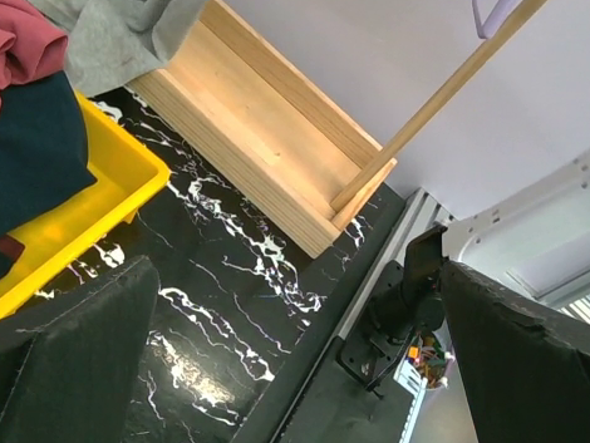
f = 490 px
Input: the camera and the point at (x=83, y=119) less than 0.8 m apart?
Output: Yes
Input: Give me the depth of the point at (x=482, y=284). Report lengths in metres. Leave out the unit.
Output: 0.120
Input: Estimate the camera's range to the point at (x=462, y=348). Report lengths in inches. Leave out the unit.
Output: 5.2
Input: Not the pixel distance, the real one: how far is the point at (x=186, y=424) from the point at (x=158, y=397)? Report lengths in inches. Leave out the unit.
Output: 1.4
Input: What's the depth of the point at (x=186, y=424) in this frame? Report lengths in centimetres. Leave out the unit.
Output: 43.6
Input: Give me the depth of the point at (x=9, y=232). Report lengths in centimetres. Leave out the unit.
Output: 44.0
